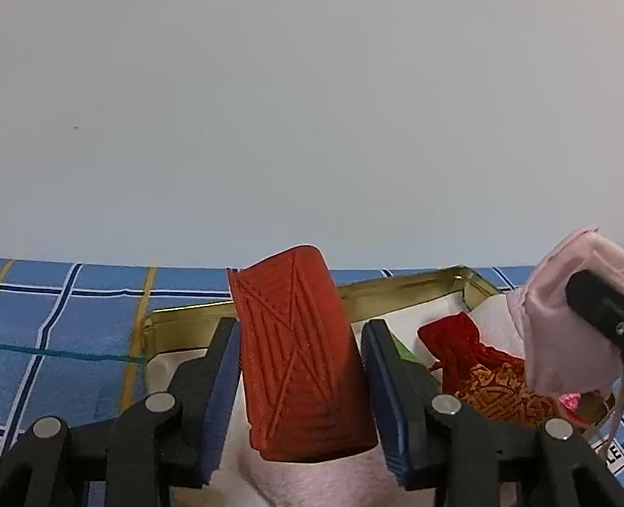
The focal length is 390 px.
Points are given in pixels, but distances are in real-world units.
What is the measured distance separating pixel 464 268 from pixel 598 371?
208 millimetres

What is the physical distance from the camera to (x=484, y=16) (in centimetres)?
28.0

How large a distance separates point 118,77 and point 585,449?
34.1 centimetres

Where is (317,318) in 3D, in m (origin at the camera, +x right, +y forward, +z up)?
(0.002, 0.124, -0.021)

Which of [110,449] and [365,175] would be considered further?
[365,175]

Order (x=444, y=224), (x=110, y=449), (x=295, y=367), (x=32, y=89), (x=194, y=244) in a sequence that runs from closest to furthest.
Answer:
(x=110, y=449) < (x=295, y=367) < (x=32, y=89) < (x=194, y=244) < (x=444, y=224)

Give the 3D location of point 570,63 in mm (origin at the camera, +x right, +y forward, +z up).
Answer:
(285, 318, 200)

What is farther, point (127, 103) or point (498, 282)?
point (498, 282)

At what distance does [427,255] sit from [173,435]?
0.375 metres

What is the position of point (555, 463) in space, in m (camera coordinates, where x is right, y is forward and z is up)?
(0.049, 0.059, -0.043)

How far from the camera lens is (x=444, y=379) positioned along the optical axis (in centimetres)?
21.5

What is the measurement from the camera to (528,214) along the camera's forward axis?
0.419 m

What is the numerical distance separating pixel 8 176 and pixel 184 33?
208 millimetres

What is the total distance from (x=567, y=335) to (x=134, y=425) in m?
0.157

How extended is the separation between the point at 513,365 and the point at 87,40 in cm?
37.2

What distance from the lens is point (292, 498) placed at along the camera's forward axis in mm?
155

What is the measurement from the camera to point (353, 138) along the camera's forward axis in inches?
12.83

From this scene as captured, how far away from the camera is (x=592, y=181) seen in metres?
0.418

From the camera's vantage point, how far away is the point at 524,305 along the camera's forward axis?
0.154m

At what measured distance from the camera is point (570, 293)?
13.3 cm

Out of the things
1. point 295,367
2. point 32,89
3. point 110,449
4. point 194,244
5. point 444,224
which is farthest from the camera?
point 444,224

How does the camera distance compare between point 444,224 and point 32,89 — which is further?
point 444,224

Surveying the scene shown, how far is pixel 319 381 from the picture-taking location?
111mm
